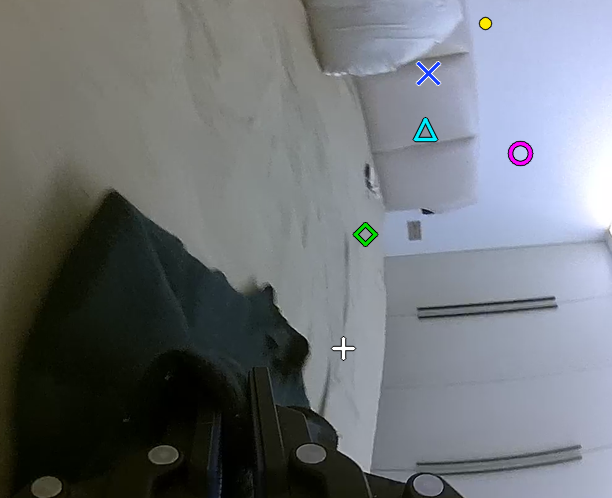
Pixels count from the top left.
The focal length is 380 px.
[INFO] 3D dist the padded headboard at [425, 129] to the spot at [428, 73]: 0.9 feet
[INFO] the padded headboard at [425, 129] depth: 5.5 feet
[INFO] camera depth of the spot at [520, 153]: 6.1 feet
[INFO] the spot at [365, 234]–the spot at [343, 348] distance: 1.8 feet
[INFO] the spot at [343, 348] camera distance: 2.5 feet
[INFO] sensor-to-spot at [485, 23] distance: 4.5 feet
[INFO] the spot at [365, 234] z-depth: 4.0 feet
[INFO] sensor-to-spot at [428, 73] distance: 4.8 feet
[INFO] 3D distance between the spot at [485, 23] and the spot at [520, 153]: 2.5 feet
